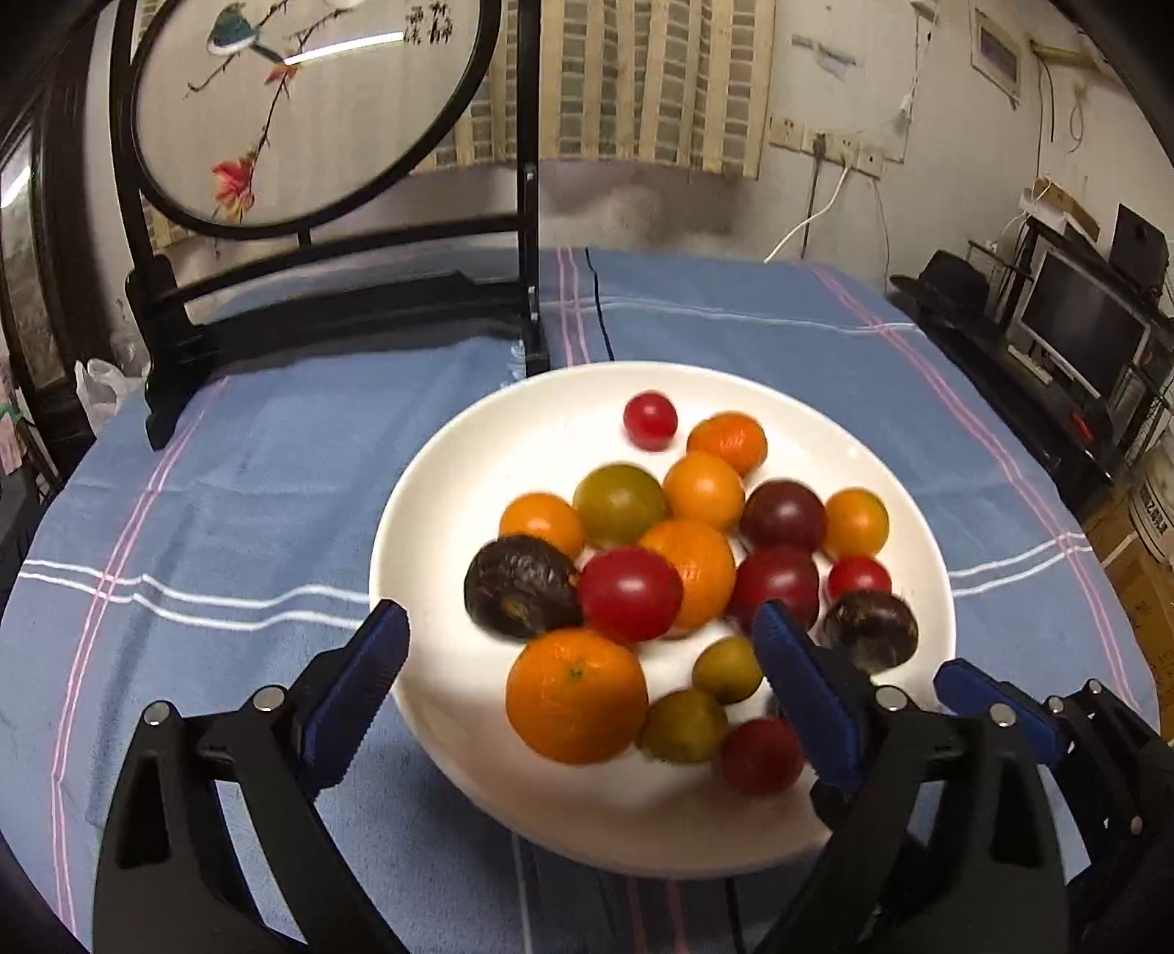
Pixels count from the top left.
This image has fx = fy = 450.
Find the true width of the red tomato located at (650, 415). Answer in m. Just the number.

0.029

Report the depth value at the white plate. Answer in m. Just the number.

0.115

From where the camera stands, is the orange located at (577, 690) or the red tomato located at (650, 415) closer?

orange

